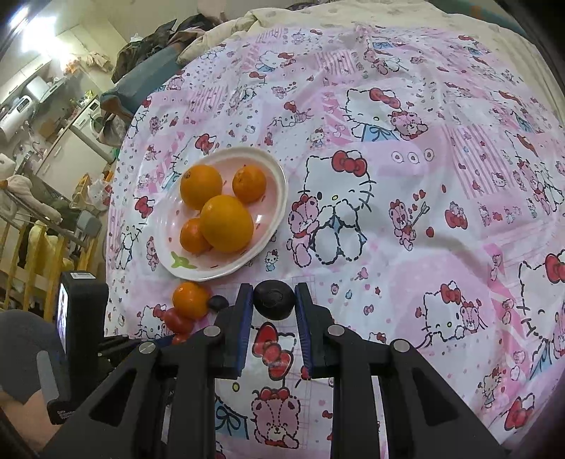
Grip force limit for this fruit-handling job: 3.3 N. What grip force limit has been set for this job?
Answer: The grip force limit is 3.3 N.
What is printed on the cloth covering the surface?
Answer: Cartoon cats with bows
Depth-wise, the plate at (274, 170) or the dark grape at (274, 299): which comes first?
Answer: the dark grape
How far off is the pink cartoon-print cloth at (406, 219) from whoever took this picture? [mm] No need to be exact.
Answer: 194 mm
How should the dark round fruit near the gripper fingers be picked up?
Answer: Close the fingers gently around its sides so the soft skin isn't crushed.
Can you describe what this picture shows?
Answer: A black gripper reaches over a cloth with a cartoon print, where a plate of orange citrus fruit sits near some smaller loose fruit.
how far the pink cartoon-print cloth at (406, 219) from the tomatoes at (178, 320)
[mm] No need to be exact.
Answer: 267 mm
